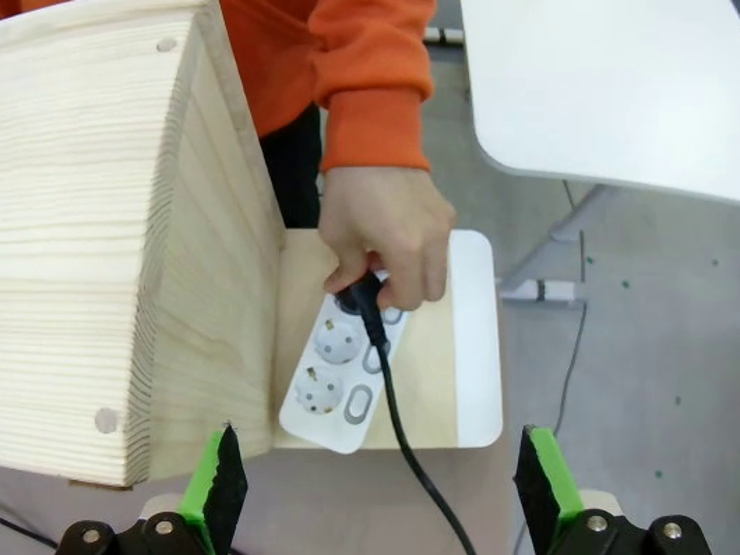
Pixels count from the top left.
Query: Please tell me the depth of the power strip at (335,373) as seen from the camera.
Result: Around 15.3 inches.
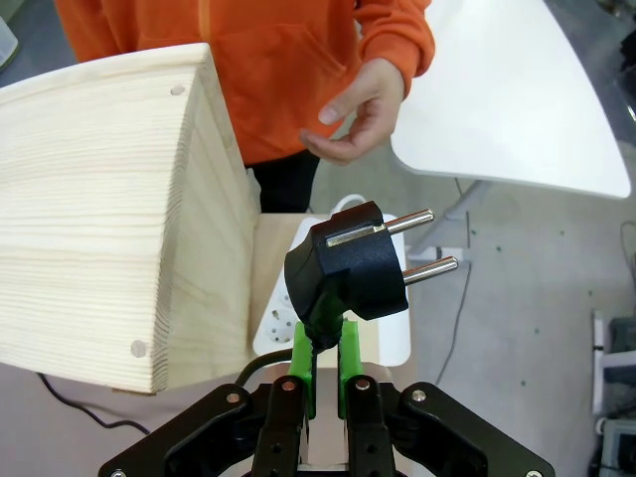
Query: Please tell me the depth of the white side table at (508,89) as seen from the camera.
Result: Around 25.4 inches.
